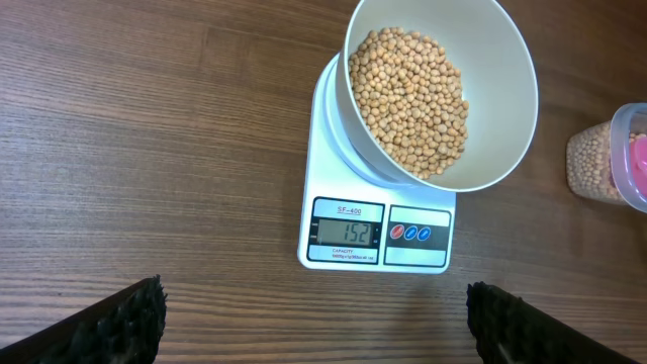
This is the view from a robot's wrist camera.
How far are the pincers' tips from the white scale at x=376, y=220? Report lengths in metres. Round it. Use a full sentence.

The white scale at x=376, y=220 sits 0.21 m from the gripper's fingertips.

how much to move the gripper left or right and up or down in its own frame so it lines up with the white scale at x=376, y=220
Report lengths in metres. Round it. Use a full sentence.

Aligning the claw with the white scale at x=376, y=220 in the gripper frame takes 0.05 m right and 0.09 m down.

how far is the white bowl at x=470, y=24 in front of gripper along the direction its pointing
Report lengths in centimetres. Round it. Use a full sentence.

To be level with the white bowl at x=470, y=24, the gripper must still advance 24 cm.

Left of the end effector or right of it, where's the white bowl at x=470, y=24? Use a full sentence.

To grasp the white bowl at x=470, y=24, the jaws have to slide right.

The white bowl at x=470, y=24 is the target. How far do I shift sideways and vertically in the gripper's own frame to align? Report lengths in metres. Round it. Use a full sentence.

The alignment correction needed for the white bowl at x=470, y=24 in the tool frame is 0.12 m right and 0.07 m up.

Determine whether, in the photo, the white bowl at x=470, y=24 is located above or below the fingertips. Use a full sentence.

In the photo, the white bowl at x=470, y=24 is above the fingertips.

